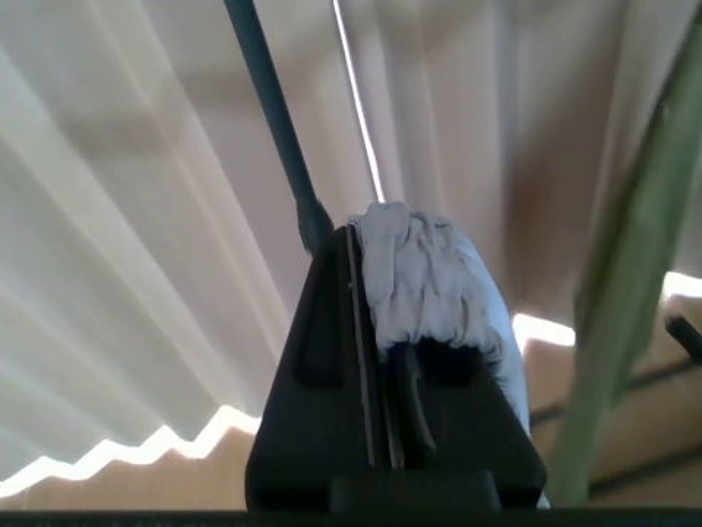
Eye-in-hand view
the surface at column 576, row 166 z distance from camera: 78.1cm
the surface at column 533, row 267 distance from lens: 95.6cm
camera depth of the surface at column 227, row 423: 115.3cm
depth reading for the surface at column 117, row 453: 117.0cm
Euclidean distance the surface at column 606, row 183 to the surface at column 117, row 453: 123.5cm
